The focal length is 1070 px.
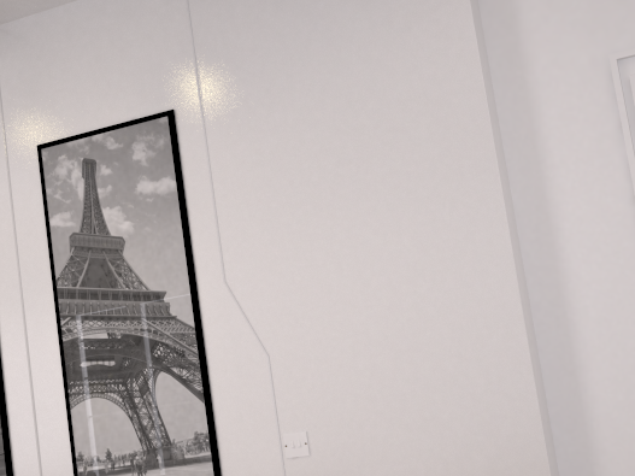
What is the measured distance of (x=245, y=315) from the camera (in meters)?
4.81

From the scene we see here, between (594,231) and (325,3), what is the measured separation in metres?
1.55

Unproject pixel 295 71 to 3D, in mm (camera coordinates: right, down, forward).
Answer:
(-97, -744, 4781)

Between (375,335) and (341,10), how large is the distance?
1.44m

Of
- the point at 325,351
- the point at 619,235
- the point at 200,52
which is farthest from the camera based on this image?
the point at 200,52

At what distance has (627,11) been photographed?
14.4 feet

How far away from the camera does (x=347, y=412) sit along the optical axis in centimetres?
458

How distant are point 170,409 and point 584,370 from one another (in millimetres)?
1865

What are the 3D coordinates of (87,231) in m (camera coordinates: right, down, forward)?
(-1.10, -0.03, 5.14)

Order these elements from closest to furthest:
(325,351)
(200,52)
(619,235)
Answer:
(619,235), (325,351), (200,52)

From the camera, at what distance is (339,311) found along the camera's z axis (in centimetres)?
463

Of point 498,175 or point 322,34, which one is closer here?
point 498,175

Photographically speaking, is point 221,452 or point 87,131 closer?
point 221,452

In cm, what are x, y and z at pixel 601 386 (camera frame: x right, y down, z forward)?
(116, 60, 432)

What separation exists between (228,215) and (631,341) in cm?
185

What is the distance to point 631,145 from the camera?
4312 millimetres

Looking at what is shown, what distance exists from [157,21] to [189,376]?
168cm

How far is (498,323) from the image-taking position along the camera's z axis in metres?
4.35

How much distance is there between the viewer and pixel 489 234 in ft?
14.4

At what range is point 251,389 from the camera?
476 centimetres

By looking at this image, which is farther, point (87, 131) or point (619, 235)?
point (87, 131)

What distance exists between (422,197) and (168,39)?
1485 mm

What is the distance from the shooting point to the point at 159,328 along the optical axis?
4949mm
